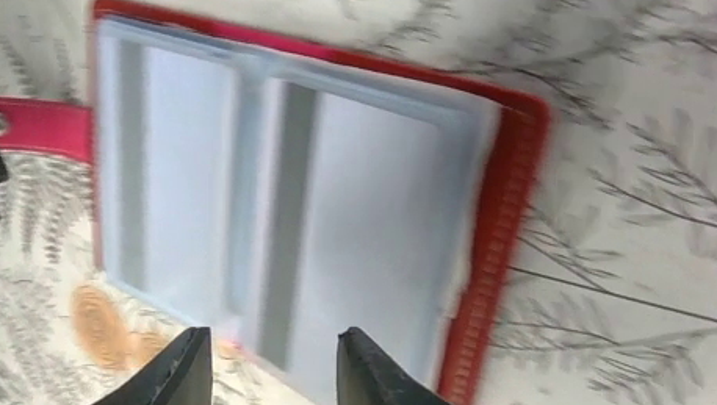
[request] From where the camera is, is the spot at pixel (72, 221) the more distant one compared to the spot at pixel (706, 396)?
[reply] Yes.
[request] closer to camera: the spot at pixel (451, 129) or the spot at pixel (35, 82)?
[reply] The spot at pixel (451, 129).
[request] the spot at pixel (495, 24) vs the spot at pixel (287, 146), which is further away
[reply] The spot at pixel (287, 146).
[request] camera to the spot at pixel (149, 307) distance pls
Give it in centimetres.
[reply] Approx. 25.5cm.
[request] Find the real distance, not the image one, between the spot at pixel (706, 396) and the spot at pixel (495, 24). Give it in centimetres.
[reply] Approx. 9.1cm.
